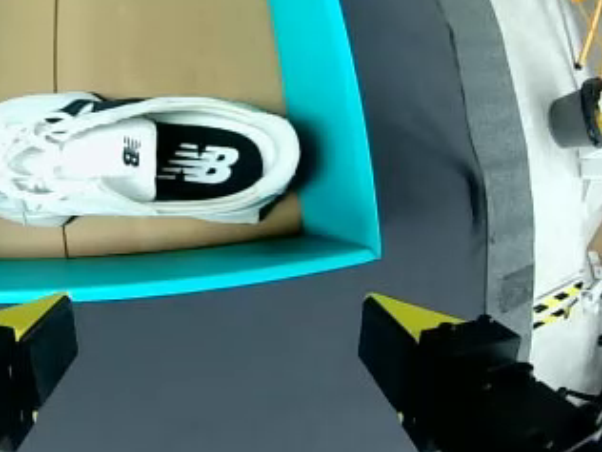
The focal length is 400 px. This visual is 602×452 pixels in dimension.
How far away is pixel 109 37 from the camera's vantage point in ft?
0.99

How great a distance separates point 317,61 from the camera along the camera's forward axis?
268mm

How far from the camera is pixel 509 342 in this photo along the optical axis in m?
0.08

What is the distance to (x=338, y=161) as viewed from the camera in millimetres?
267

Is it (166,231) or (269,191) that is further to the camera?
(166,231)

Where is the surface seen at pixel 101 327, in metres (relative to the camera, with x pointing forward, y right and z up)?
(0.322, -0.173, -0.098)

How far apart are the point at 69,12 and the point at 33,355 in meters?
0.35

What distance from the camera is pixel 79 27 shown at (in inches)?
11.53

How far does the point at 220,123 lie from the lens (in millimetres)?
287

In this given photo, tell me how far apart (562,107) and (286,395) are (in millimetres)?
1630

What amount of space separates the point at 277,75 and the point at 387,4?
162 mm

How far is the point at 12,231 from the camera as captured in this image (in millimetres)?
290

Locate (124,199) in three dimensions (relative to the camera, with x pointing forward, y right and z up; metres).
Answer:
(0.233, -0.109, 0.015)

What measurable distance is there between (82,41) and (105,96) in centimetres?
6.1

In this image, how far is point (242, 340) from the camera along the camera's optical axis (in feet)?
1.18

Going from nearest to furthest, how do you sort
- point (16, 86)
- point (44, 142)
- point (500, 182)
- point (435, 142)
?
point (44, 142) → point (16, 86) → point (435, 142) → point (500, 182)

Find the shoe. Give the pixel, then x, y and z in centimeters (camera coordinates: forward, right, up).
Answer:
(122, 161), at (23.3, -11.2, 3.9)

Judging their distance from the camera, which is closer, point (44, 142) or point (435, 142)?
point (44, 142)
